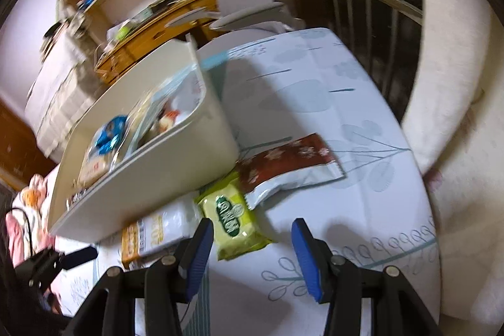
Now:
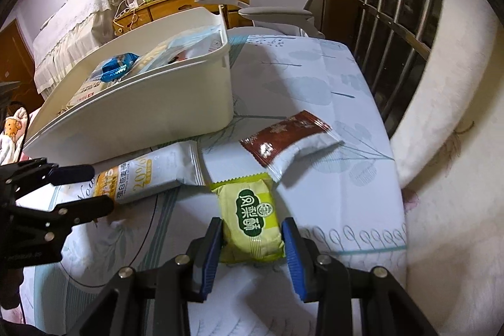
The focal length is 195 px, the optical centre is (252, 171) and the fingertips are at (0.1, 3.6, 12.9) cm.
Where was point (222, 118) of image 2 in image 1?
[228, 161]
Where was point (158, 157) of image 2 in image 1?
[166, 214]
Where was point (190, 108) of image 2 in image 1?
[193, 164]
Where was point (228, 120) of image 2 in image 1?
[235, 160]
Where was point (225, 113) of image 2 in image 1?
[229, 156]
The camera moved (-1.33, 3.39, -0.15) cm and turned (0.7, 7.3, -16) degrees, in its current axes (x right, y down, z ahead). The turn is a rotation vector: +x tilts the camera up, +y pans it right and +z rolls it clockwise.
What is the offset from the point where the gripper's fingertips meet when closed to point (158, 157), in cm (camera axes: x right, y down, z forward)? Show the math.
In image 1: (166, 214)
Lens distortion: too large to triangulate
Depth by eye ≈ 16.2 cm
Right of the camera ≈ -8.5 cm
Down from the camera ≈ -1.2 cm
From the fingertips = (right, down, depth) - fingertips = (-8.5, -1.2, 16.2) - (0.1, 3.6, 12.9) = (-8.6, -4.8, 3.3) cm
Would the fingertips close on that exact spot? no
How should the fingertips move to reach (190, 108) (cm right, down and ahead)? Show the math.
In image 1: (193, 164)
Lens distortion: too large to triangulate
Depth by eye ≈ 15.6 cm
Right of the camera ≈ -5.4 cm
Down from the camera ≈ -5.4 cm
From the fingertips = (right, down, depth) - fingertips = (-5.4, -5.4, 15.6) - (0.1, 3.6, 12.9) = (-5.5, -9.0, 2.7) cm
Would the fingertips close on that exact spot? no
